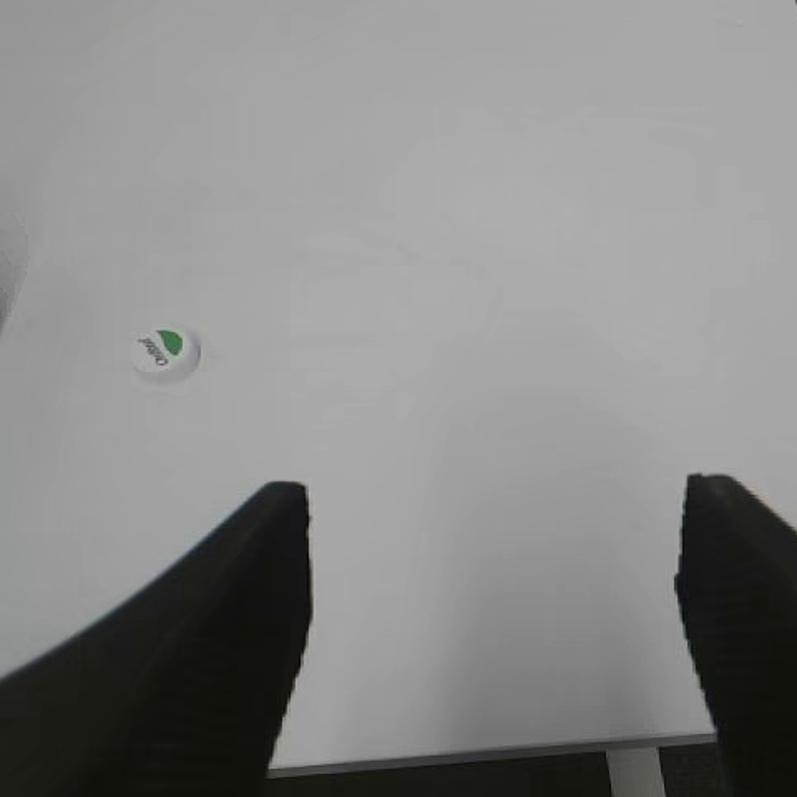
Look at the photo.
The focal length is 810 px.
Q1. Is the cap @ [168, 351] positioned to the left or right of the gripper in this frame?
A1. left

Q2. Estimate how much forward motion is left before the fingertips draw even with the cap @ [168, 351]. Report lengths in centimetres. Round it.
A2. roughly 28 cm

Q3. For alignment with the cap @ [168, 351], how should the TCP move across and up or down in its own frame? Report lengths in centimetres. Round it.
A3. left: 16 cm; down: 9 cm

